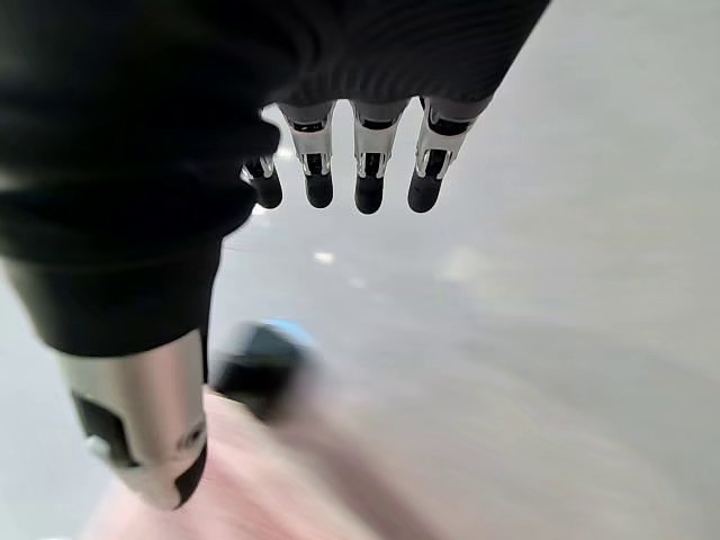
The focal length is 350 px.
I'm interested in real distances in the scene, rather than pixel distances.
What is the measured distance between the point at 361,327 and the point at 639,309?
0.643ft

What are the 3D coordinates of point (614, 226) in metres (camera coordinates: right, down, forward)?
(0.191, -0.043, 0.250)

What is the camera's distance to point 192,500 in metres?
0.284

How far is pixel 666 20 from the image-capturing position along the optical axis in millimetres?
259

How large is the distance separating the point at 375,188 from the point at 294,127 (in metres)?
0.056

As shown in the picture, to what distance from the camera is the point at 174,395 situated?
2.93 inches

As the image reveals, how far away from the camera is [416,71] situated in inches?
3.06

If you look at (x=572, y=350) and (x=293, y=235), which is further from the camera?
(x=293, y=235)

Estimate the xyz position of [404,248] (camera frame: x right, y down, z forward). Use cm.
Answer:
(5.4, -3.4, 31.0)

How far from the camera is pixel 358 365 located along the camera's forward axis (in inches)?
11.97

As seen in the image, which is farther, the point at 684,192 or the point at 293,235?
the point at 293,235

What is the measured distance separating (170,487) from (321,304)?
0.805ft

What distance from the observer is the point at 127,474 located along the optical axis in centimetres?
8.3

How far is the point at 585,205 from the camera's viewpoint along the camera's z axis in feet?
0.855

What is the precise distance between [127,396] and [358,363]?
0.246m

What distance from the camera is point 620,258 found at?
245mm

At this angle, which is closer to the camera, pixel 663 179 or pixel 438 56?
pixel 438 56

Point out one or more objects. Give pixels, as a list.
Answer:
- bracket (260, 366)
